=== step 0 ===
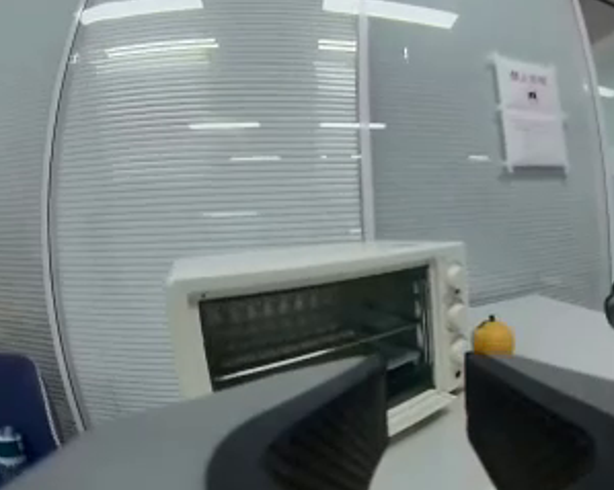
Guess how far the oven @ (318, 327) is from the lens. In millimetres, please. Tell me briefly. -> The range from the camera to the oven @ (318, 327) is 622mm.
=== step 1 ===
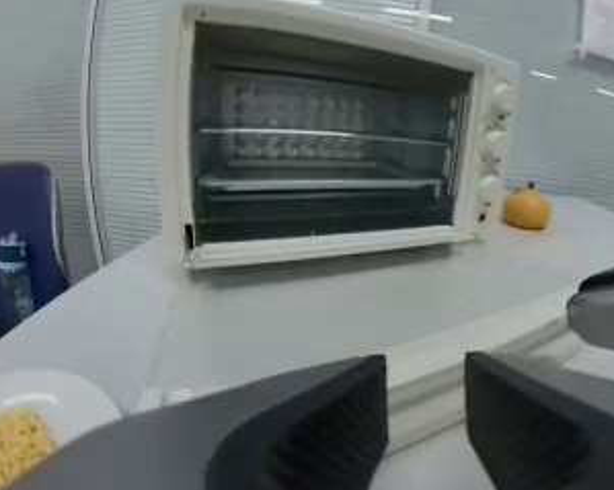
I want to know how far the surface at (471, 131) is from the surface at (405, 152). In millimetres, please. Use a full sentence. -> The surface at (471, 131) and the surface at (405, 152) sit about 157mm from each other.
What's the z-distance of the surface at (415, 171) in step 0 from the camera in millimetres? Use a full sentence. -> The surface at (415, 171) in step 0 lies at roughly 923mm from the camera.
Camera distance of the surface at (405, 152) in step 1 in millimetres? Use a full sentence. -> Measured from the camera, the surface at (405, 152) in step 1 is 478mm away.
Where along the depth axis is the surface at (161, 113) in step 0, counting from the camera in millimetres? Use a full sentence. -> The surface at (161, 113) in step 0 is at a depth of 937mm.
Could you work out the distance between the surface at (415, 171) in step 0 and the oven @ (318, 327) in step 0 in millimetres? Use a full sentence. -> The Euclidean distance from the surface at (415, 171) in step 0 to the oven @ (318, 327) in step 0 measures 593mm.
